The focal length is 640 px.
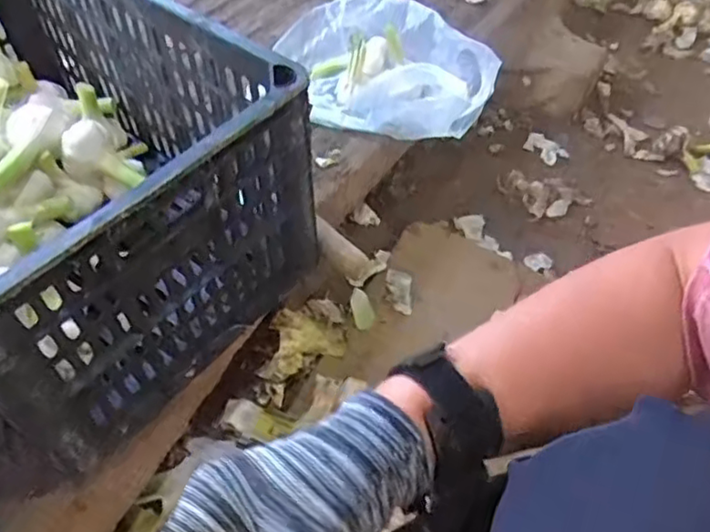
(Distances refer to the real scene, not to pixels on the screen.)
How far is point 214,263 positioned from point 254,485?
0.306 metres

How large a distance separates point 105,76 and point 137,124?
56mm

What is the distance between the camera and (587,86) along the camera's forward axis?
0.946 metres

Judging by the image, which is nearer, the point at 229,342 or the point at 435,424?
the point at 435,424

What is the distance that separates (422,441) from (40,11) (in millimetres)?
640

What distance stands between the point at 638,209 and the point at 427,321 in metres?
0.396

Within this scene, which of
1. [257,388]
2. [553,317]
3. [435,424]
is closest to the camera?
[435,424]

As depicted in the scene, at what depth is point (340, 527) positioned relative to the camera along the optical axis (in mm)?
240

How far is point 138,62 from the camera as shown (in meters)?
0.610

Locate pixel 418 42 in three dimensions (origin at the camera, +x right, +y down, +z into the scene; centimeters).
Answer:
(8.0, -28.1, 80.5)

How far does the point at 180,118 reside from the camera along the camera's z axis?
622mm

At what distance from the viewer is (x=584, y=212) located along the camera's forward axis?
87.8cm

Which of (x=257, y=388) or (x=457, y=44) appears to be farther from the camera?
(x=457, y=44)

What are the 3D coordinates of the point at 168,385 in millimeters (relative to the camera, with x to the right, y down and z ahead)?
(-160, 103, 557)

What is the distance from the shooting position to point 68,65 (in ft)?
2.358

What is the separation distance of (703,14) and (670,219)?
0.436 meters

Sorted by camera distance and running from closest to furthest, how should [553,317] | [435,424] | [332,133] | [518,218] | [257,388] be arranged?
[435,424], [553,317], [257,388], [332,133], [518,218]

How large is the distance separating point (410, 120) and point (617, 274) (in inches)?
18.15

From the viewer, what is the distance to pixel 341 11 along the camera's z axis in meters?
0.857

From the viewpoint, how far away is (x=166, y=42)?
0.551 m

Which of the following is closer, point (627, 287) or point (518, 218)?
point (627, 287)

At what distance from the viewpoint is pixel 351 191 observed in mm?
743

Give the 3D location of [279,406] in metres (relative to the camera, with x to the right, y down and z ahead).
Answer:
(-0.077, 0.144, 0.663)
